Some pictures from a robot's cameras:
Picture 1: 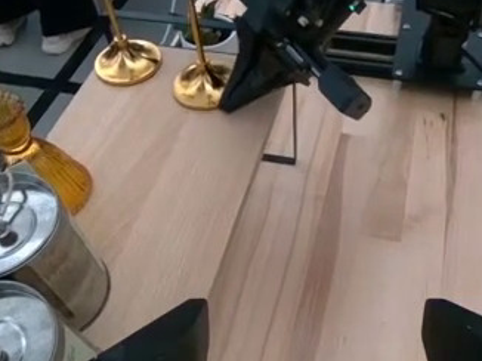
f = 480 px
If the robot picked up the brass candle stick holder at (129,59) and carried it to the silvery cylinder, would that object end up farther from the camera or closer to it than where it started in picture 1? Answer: closer
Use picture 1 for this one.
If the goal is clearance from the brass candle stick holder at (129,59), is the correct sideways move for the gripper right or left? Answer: right
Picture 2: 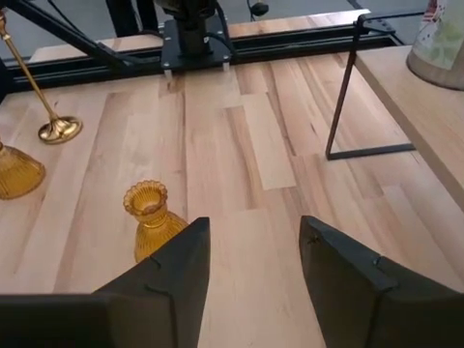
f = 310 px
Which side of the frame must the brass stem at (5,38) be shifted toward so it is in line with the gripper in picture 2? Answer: right
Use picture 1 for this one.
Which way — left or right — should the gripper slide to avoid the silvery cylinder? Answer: right
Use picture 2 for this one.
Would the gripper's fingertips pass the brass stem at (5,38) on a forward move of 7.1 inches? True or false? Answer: False.
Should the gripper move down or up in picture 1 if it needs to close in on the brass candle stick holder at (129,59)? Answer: up
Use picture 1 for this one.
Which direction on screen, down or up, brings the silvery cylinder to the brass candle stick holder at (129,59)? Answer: up
